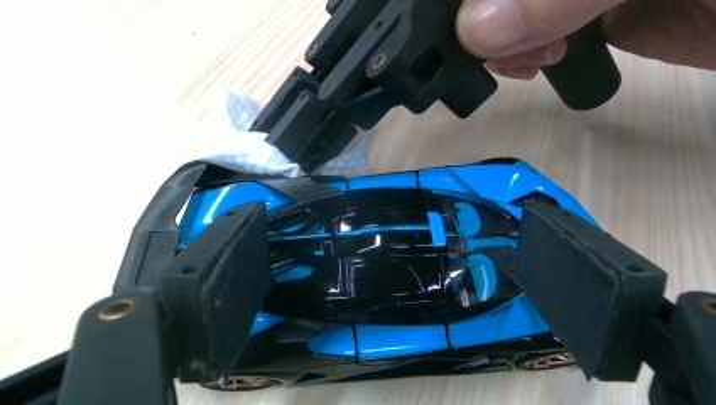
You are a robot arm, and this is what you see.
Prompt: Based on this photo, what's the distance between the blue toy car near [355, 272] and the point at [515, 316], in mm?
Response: About 42 millimeters.

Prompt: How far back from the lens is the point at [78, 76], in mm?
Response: About 215 millimeters.

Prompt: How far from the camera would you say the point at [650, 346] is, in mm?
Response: About 59 millimeters.

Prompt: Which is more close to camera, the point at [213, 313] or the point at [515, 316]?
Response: The point at [213, 313].

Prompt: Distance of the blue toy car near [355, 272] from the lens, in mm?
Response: About 91 millimeters.

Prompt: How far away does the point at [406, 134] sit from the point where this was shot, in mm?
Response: About 176 millimeters.

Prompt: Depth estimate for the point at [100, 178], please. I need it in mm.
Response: About 167 millimeters.

